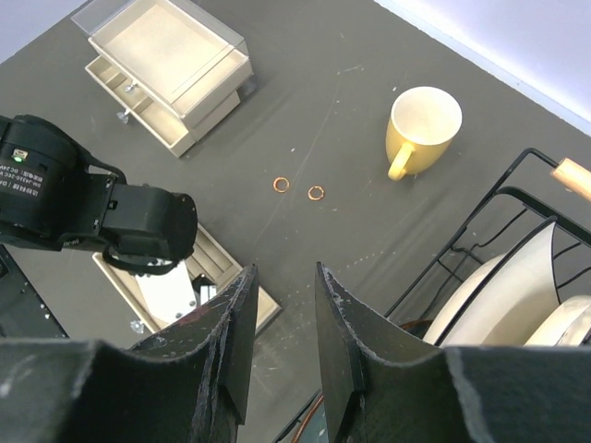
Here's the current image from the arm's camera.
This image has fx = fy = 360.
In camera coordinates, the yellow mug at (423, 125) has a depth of 46.8 cm.
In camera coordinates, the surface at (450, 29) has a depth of 58.2 cm.
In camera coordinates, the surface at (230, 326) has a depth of 8.7 cm.
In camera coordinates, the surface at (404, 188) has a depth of 50.7 cm.
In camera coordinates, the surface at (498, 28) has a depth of 52.7 cm.
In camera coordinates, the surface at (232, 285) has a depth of 11.5 cm.
